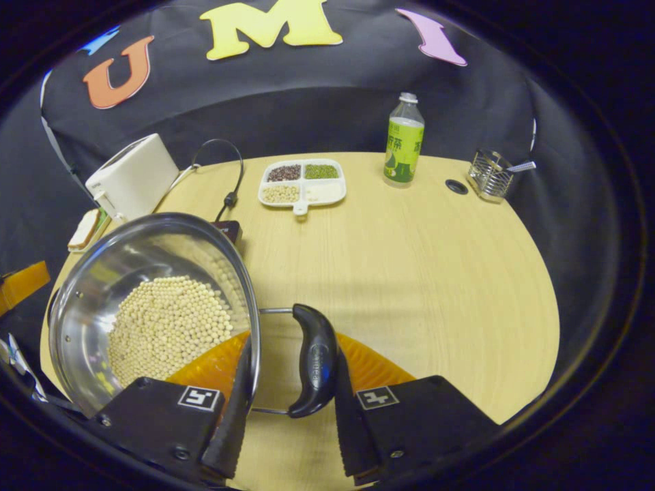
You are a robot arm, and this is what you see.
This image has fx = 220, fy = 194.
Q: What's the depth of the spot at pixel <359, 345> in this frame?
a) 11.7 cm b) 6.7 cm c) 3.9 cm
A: a
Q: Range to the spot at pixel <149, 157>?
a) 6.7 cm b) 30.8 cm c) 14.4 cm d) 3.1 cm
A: b
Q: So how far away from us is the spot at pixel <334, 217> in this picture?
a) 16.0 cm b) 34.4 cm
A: b
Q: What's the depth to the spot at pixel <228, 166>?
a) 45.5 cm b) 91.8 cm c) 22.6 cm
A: a
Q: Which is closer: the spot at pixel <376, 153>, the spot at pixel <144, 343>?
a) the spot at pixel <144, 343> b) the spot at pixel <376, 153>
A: a
